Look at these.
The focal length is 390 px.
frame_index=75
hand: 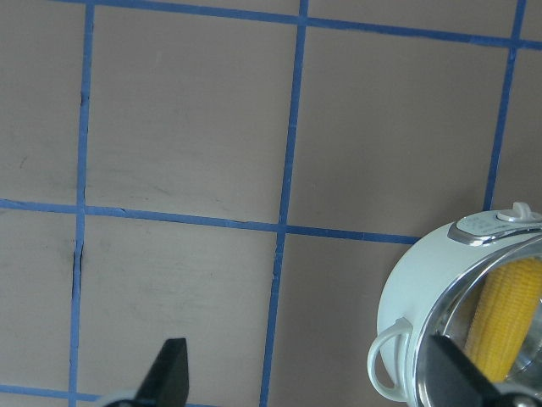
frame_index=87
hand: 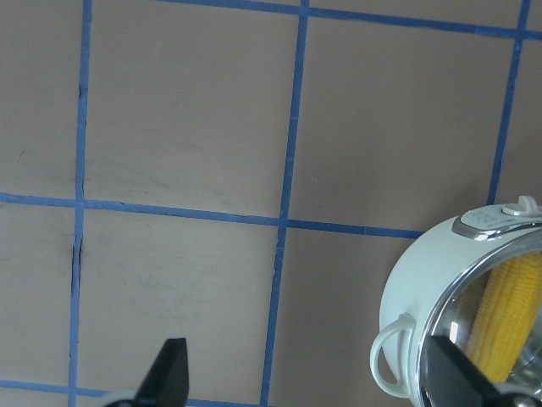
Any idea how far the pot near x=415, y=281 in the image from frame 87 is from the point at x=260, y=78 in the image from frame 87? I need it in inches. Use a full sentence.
A straight line from the pot near x=415, y=281 in the image from frame 87 to the point at x=260, y=78 in the image from frame 87 would be 10.8 inches long.
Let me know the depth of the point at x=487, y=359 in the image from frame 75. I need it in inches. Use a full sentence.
Looking through the camera, the point at x=487, y=359 in the image from frame 75 is about 15.7 inches away.
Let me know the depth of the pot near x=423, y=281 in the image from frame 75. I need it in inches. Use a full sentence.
The picture puts the pot near x=423, y=281 in the image from frame 75 at a depth of 14.9 inches.
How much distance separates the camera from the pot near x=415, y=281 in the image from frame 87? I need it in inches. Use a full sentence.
The pot near x=415, y=281 in the image from frame 87 is at a depth of 15.3 inches.
